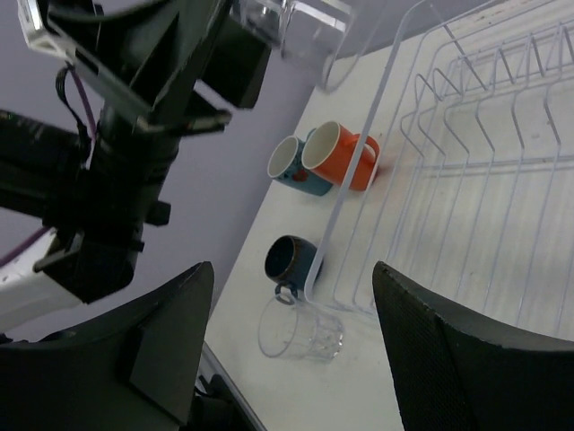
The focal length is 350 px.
Check the distance from my fingertips to the light blue mug at (289,168). Use inches. Answer: 17.4 inches.
What is the separation between the fingertips and the dark blue mug at (291,260) (inches)? Answer: 15.2 inches.
left/right distance from the fingertips to the rack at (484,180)
Use inches. Answer: Right: 8.7 inches.
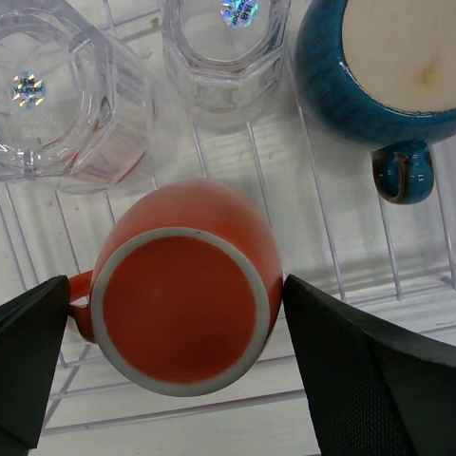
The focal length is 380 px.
Check the distance from my fingertips to the orange mug at (184,318). Use inches. Answer: 1.4 inches.
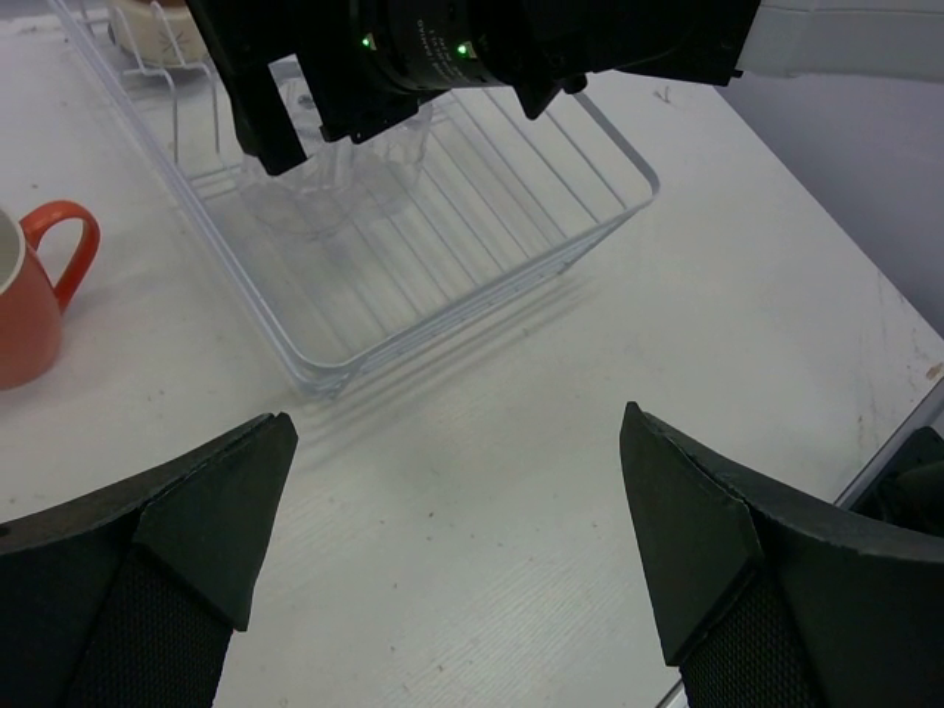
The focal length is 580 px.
Check the distance from my fingertips to the orange mug at (22,317). Use inches. Answer: 10.8 inches.
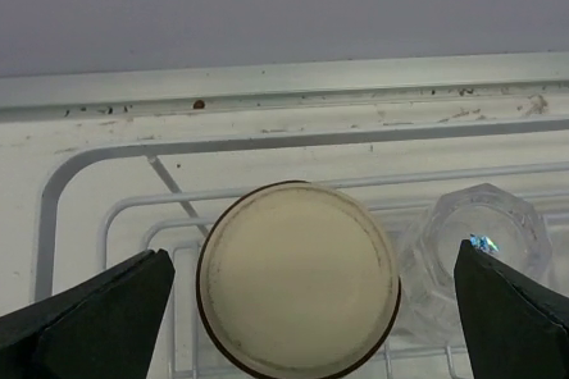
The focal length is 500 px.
Check the distance from my fingertips to the dish rack at (80,165). Use inches. Answer: 7.7 inches.
